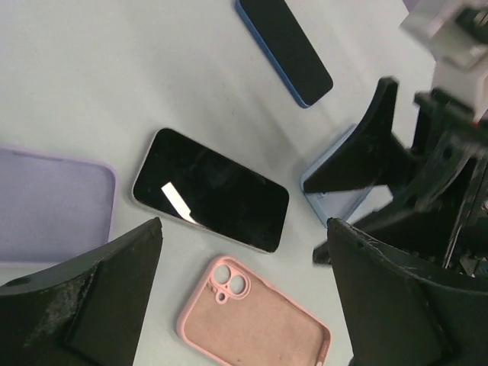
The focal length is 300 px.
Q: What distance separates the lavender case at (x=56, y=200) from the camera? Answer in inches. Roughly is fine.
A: 8
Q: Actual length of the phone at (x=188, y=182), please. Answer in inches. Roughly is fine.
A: 6
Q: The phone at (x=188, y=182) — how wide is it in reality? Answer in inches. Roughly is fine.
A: 3
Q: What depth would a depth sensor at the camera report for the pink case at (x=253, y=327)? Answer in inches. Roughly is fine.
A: 10
